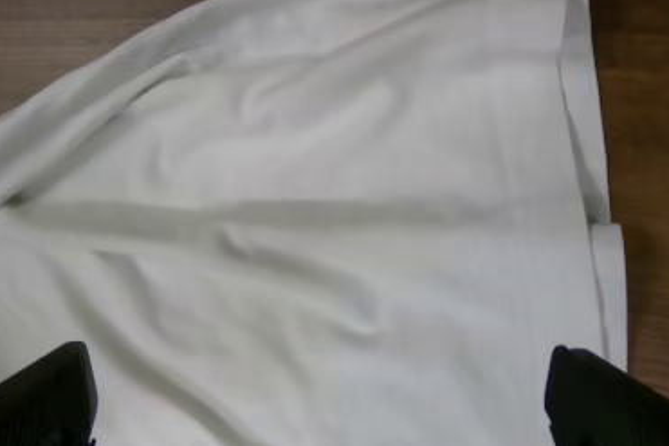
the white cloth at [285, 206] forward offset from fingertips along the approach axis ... 14.6 centimetres
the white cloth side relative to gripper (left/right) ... Left
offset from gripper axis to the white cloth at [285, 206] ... Left by 2.1 centimetres, then down by 5.0 centimetres
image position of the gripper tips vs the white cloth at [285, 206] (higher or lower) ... Lower
